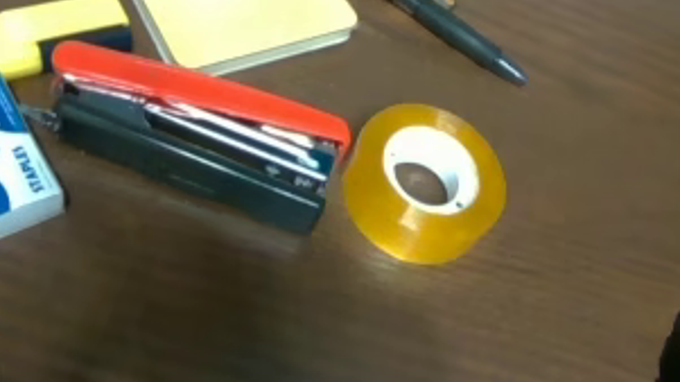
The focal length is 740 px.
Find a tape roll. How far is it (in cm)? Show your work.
Pixel: (414, 134)
Edge pixels: (365, 127), (477, 239)
Span in the image = sqrt((477 - 365)^2 + (239 - 127)^2) = 158 px
True span: about 5.4 cm
Depth = focal length * true span / span in the image = 740 * 5.4 / 158 = 25.3 cm
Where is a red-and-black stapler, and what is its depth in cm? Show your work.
Pixel: (218, 139)
Edge pixels: (55, 71), (328, 180)
Span in the image = sqrt((328 - 55)^2 + (180 - 71)^2) = 294 px
True span: about 9.6 cm
Depth = focal length * true span / span in the image = 740 * 9.6 / 294 = 24.2 cm
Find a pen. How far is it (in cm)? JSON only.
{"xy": [443, 25], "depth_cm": 32.3}
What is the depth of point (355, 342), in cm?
22.8
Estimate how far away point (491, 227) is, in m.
0.271
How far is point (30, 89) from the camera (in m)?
0.253
